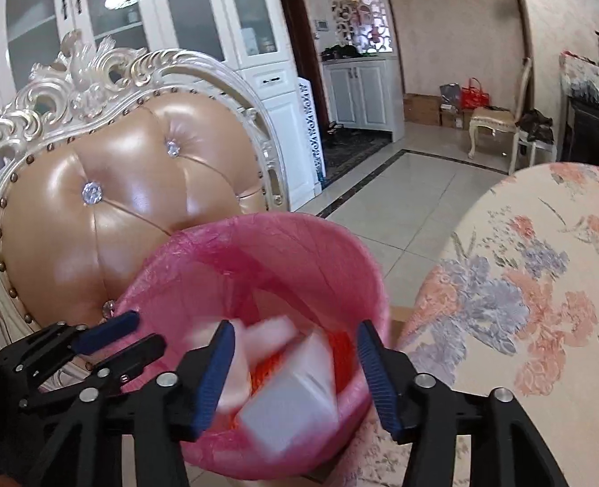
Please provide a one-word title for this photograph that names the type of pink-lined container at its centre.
Bin
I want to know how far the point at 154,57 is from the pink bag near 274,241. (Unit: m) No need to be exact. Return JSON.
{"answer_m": 0.35}
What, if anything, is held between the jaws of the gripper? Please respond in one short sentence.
The gripper does not appear to be holding anything, although a blurred white object is visible between its open jaws.
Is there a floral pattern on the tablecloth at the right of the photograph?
Yes, it has a floral pattern.
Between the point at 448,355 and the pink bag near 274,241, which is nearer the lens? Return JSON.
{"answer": "point at 448,355"}
